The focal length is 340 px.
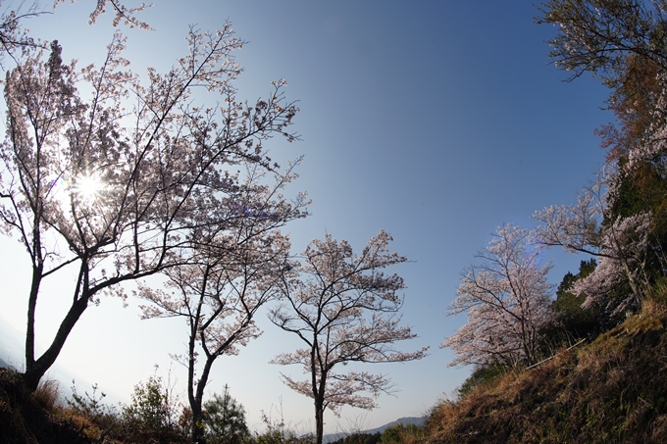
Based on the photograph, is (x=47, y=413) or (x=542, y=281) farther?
(x=542, y=281)

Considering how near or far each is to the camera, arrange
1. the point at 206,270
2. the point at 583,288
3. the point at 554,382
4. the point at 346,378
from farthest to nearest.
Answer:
the point at 583,288
the point at 346,378
the point at 206,270
the point at 554,382

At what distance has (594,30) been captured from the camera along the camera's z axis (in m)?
7.07

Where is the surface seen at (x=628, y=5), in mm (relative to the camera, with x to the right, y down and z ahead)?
(5871, -4318, 6805)

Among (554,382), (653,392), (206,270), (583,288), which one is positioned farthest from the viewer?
(583,288)

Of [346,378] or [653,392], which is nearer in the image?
[653,392]

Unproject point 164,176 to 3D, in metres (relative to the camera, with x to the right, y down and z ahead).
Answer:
(-3.66, -0.98, 7.39)

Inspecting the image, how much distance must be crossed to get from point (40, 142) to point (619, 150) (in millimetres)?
19743

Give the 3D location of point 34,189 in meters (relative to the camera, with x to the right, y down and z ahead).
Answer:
(-6.00, -0.65, 6.86)

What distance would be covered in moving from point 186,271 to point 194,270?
283 mm

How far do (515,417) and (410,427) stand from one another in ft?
12.6

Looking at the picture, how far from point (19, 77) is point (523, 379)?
11.8 metres

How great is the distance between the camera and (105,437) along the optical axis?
5090mm

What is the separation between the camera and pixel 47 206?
778 centimetres

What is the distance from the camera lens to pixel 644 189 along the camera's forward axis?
14641mm

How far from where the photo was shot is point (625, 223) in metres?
16.4

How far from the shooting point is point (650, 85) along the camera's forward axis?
1027 cm

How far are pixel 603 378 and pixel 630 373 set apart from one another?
1.34 feet

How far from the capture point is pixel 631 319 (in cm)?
582

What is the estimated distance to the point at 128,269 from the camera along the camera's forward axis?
8.83 meters

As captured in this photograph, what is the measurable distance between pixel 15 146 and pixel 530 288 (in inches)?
867

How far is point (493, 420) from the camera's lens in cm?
580
